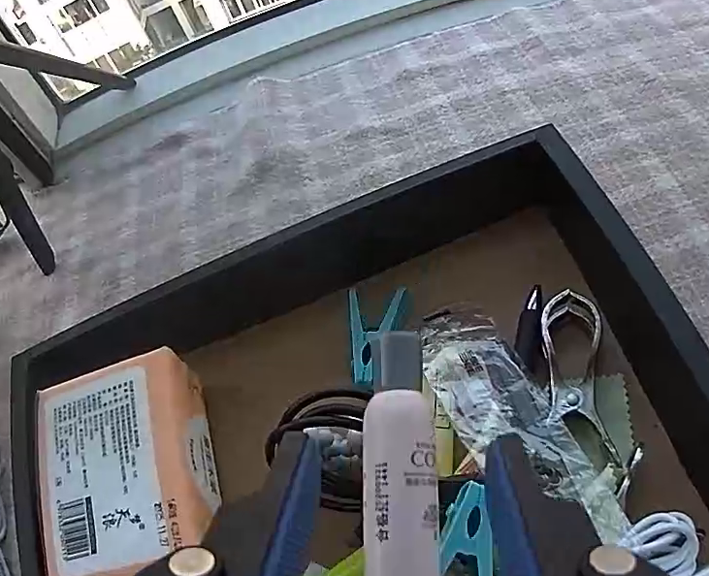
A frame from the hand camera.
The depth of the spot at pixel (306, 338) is 306 millimeters.
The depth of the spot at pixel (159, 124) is 447 millimeters.
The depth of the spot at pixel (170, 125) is 442 millimeters.
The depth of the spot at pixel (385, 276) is 313 millimeters.
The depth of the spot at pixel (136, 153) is 435 millimeters.
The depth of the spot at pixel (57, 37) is 417 millimeters.
